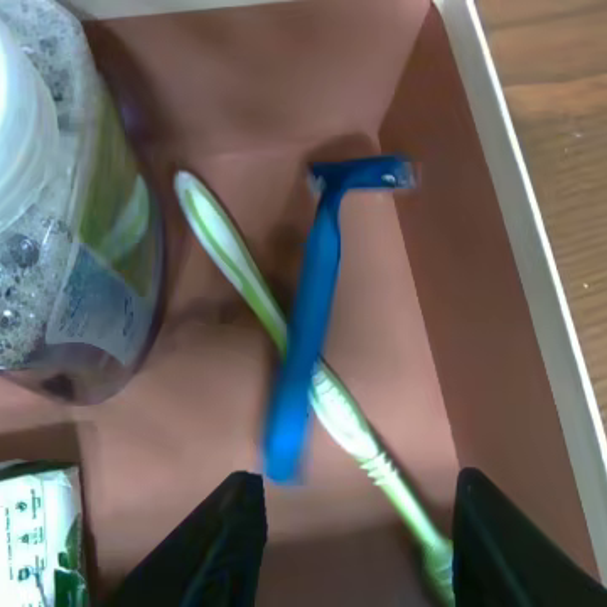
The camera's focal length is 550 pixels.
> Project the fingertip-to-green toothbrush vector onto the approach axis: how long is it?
8.3 cm
